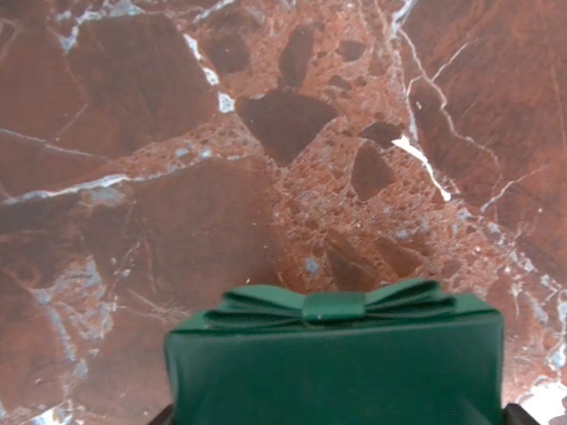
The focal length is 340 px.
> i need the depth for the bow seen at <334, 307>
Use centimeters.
8.6 cm.
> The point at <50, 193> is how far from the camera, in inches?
5.3 in.
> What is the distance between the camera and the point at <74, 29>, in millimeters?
133 mm.
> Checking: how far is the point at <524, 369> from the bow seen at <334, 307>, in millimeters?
81 mm.
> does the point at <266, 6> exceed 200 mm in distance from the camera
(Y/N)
N.
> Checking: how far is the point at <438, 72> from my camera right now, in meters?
0.112 m.
